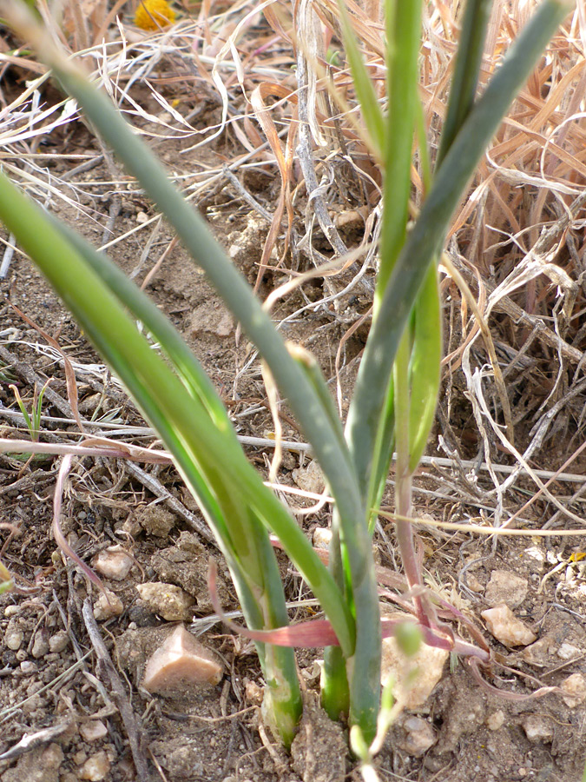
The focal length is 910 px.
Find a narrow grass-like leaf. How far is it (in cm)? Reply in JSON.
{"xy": [424, 367], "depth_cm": 21.7}
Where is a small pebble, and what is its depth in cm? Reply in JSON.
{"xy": [416, 663], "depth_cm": 27.4}
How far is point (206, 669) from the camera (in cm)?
28.5
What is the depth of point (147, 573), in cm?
31.5
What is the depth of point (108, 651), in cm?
29.1
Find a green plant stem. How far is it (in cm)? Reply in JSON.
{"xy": [282, 376], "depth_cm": 18.2}
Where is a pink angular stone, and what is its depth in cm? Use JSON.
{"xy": [181, 666], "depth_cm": 28.3}
